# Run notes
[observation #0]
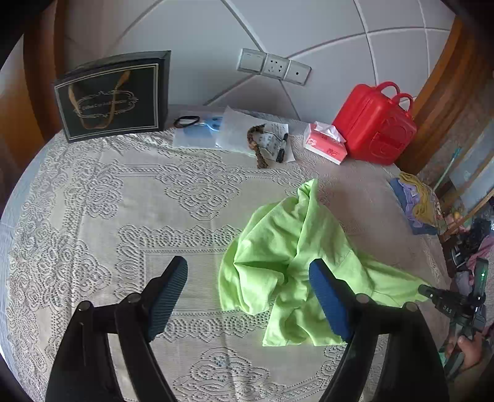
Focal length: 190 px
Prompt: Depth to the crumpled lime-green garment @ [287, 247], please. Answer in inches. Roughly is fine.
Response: 10

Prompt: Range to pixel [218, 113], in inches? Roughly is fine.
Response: 18

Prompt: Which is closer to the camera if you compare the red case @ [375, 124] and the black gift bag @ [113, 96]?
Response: black gift bag

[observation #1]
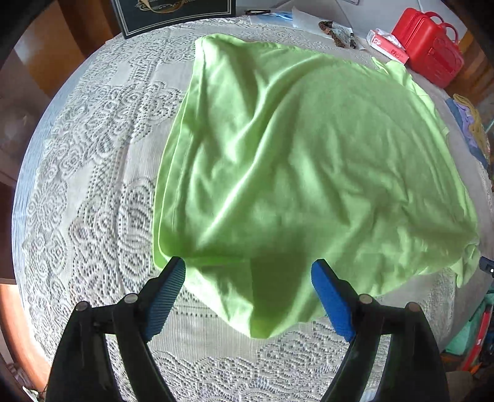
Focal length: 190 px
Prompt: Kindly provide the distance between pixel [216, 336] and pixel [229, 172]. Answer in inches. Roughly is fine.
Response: 5

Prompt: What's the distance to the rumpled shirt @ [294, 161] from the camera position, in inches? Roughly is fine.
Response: 6

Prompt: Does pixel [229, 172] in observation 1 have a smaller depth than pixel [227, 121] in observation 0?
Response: Yes.

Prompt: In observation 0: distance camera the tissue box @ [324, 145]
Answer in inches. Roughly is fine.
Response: 18

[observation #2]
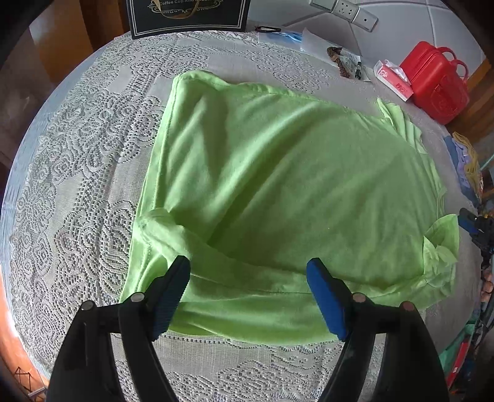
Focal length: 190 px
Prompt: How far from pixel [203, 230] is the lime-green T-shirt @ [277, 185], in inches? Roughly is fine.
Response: 3

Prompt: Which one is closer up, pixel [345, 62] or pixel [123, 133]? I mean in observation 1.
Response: pixel [123, 133]

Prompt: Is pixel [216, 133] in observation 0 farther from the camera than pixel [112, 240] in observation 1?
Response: Yes.

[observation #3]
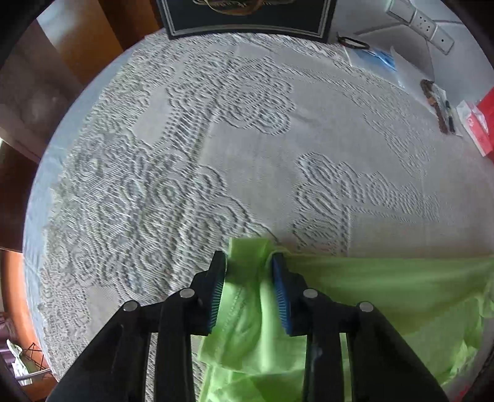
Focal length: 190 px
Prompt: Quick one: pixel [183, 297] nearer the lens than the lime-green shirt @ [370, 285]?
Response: Yes.

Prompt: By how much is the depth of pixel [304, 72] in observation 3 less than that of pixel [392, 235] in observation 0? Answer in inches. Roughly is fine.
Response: 9

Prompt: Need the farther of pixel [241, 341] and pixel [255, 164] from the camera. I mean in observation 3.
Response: pixel [255, 164]

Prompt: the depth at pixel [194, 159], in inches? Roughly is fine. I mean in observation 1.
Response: 6

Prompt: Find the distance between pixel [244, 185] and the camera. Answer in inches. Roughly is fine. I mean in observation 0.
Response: 14

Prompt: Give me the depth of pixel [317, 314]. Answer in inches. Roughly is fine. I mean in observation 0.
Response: 10

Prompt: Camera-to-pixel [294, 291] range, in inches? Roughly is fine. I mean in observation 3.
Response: 3

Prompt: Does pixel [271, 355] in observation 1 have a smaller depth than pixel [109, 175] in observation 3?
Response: Yes.

